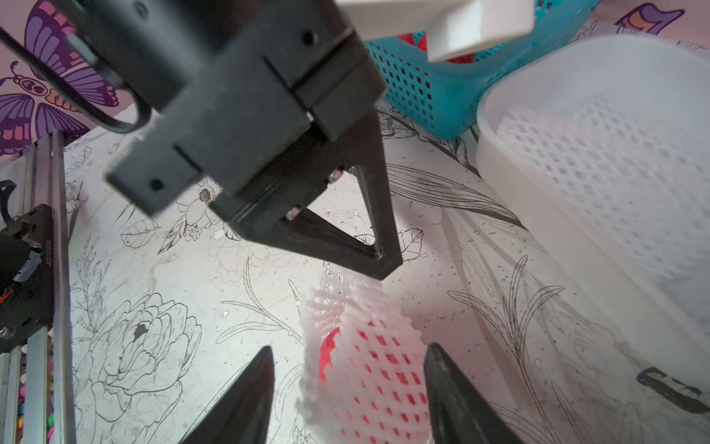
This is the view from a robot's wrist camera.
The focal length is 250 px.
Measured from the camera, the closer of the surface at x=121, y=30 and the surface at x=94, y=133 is the surface at x=121, y=30.
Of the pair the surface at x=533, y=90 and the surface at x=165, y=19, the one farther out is the surface at x=533, y=90.
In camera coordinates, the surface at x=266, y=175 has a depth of 8.5 centimeters.
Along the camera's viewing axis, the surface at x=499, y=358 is 18.2 centimeters out.
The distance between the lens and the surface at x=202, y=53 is 6.8 centimeters.
